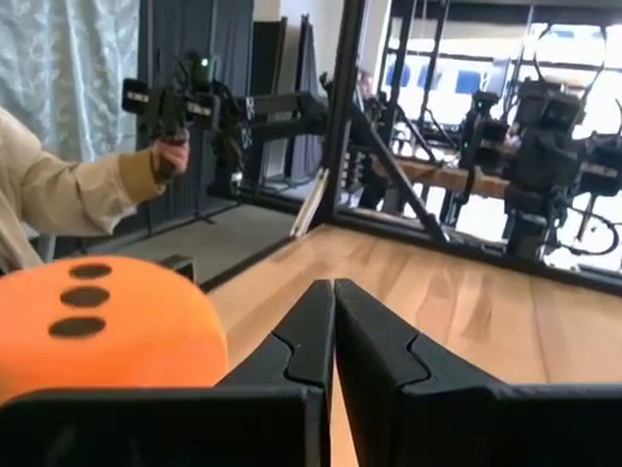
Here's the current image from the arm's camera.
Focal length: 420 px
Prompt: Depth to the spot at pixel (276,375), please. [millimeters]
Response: Around 61mm

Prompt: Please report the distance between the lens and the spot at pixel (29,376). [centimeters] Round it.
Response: Around 12cm

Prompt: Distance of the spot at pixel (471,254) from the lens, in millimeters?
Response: Around 743mm

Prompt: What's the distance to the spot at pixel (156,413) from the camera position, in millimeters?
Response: Around 35mm

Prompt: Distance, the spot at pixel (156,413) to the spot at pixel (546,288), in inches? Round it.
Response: Around 29in

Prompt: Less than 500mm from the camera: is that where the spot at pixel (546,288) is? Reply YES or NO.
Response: NO

